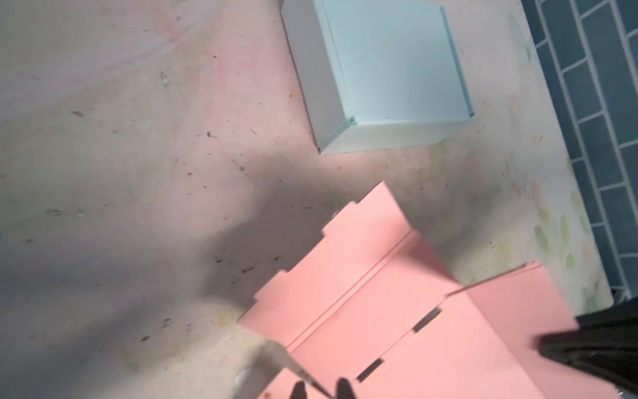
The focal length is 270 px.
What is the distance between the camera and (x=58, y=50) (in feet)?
0.485

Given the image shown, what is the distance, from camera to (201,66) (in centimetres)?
18.4

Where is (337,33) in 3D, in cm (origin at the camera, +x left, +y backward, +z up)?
(-1.2, -19.3, 10.0)

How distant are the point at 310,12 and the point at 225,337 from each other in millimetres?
199

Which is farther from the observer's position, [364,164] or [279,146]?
[364,164]

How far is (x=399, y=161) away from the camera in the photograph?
0.259 meters

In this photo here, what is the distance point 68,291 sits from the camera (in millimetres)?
122

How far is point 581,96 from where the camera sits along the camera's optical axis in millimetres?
526

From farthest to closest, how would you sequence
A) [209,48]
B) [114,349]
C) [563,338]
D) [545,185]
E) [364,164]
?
1. [545,185]
2. [364,164]
3. [209,48]
4. [563,338]
5. [114,349]

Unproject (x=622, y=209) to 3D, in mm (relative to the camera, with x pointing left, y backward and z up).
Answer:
(-561, -498, -19)

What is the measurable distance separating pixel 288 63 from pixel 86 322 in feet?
0.649

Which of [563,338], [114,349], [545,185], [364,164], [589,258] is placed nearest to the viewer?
[114,349]

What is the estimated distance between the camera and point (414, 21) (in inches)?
9.57

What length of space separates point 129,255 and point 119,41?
0.113 meters

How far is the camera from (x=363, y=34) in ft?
0.675

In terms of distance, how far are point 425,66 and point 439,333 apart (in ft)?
0.647

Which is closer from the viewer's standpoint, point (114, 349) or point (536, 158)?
point (114, 349)

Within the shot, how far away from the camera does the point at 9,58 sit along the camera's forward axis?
13.7cm

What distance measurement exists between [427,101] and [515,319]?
0.161 meters

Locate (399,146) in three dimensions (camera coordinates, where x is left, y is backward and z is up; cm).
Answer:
(-7.6, -26.0, 4.4)

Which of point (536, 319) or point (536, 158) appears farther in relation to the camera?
point (536, 158)

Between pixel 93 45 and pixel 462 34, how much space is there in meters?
0.401

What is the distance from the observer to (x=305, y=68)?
0.685ft
